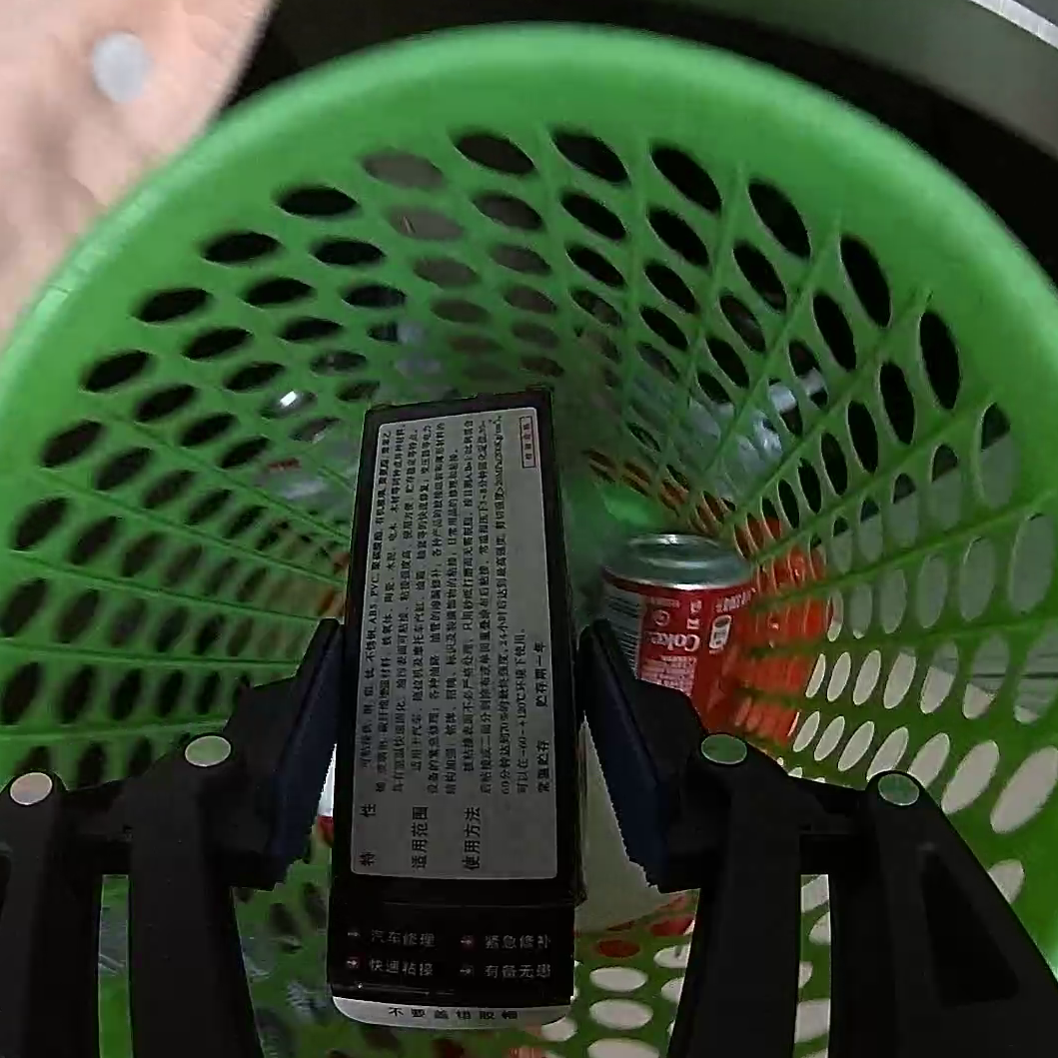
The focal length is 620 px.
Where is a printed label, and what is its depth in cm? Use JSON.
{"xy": [458, 681], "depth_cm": 10.4}
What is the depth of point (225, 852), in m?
0.06
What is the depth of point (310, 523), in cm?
21.0
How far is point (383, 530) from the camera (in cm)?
12.2
